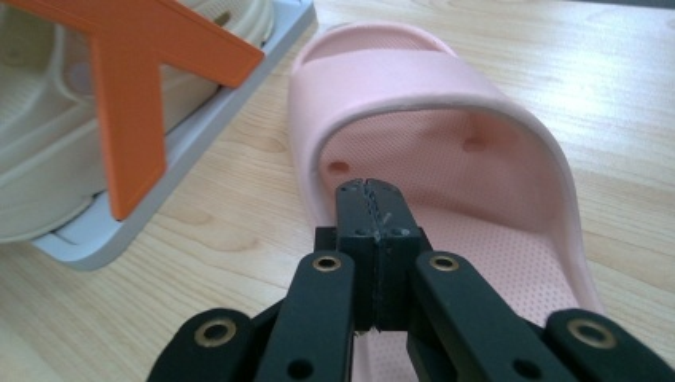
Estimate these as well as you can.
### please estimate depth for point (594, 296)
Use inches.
4.6

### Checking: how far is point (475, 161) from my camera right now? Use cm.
16.2

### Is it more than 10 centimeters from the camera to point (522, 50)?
yes

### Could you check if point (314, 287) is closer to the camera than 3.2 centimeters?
no

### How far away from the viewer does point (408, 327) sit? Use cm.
8.0

